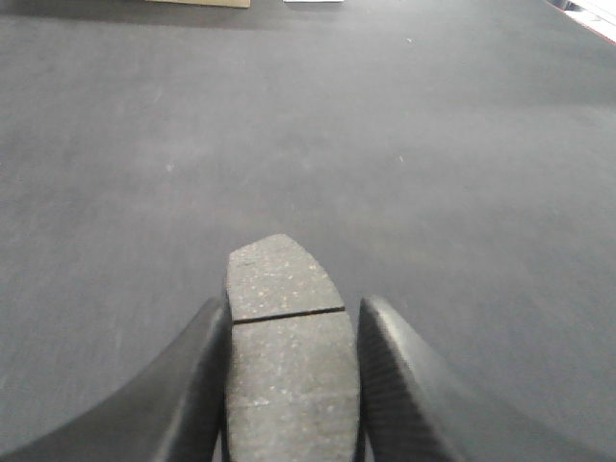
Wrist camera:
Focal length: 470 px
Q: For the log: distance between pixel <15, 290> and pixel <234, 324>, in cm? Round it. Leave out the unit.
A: 35
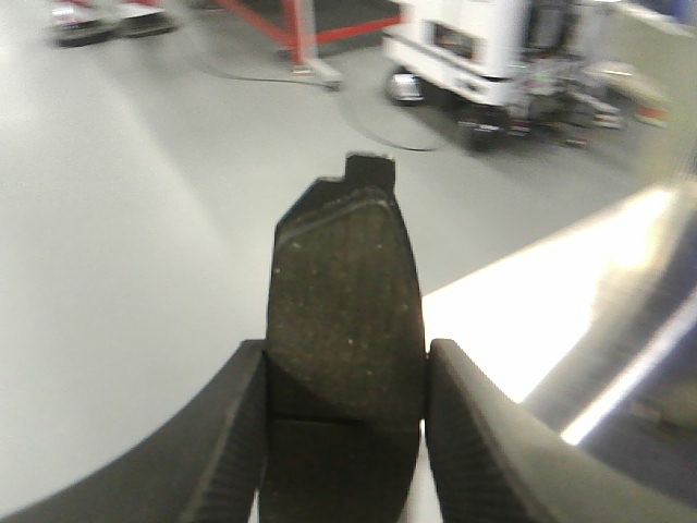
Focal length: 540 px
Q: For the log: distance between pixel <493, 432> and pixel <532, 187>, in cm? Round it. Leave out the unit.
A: 203
